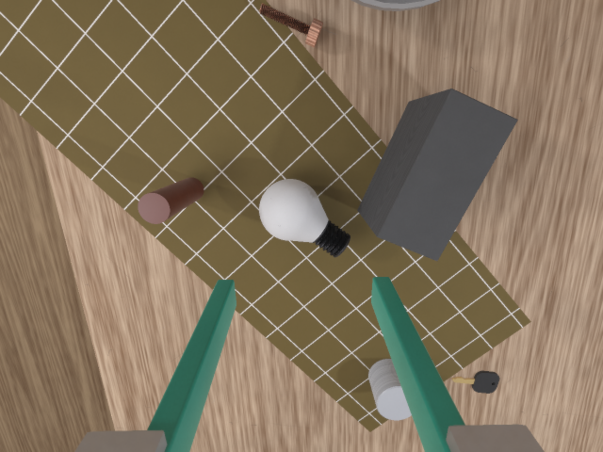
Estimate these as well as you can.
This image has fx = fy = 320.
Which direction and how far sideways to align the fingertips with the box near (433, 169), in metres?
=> 0.088 m right
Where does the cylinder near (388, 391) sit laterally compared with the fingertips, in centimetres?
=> 8.6 cm right
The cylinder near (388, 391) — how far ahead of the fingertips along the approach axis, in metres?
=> about 0.108 m
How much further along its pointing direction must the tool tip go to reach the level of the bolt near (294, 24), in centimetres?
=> about 16.4 cm
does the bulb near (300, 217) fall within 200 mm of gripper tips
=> yes
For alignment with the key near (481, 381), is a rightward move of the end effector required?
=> yes
